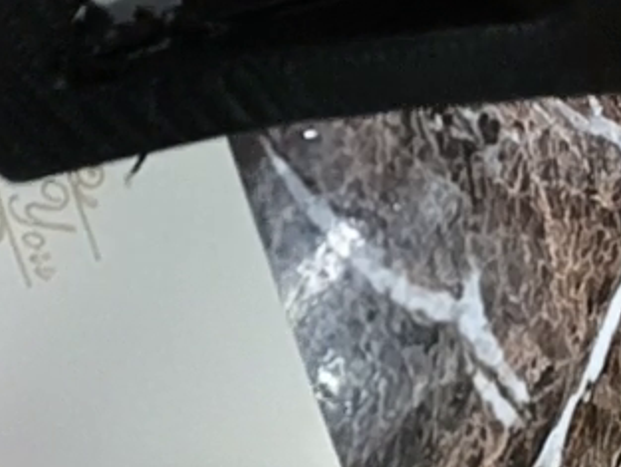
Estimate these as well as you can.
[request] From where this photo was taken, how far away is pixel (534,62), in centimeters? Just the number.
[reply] 6.1
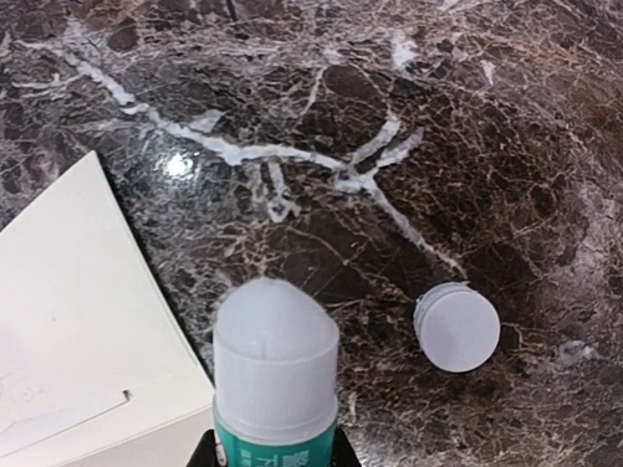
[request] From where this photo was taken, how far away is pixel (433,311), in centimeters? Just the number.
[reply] 11.3
